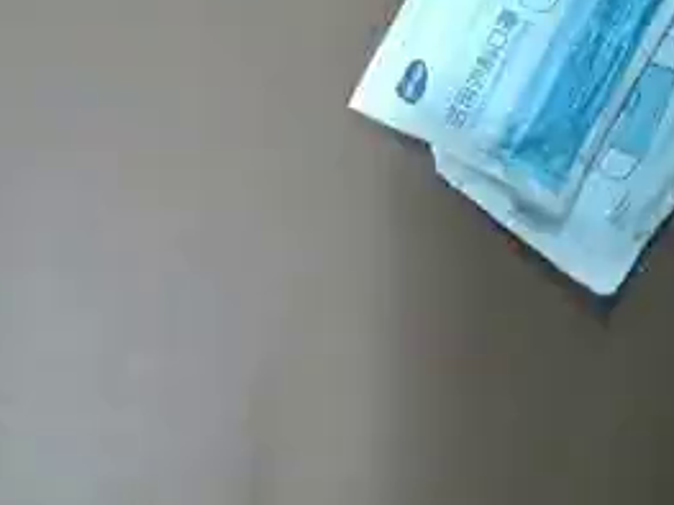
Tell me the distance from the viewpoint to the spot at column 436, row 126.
The z-distance from the camera to the spot at column 436, row 126 is 616 mm.
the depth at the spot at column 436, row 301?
The spot at column 436, row 301 sits 632 mm from the camera.
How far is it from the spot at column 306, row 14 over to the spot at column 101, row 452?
The actual distance between the spot at column 306, row 14 and the spot at column 101, row 452 is close to 303 mm.
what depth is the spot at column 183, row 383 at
From the viewpoint of this photo, the spot at column 183, row 383 is 625 mm away.
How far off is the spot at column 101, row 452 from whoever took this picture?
The spot at column 101, row 452 has a depth from the camera of 625 mm.
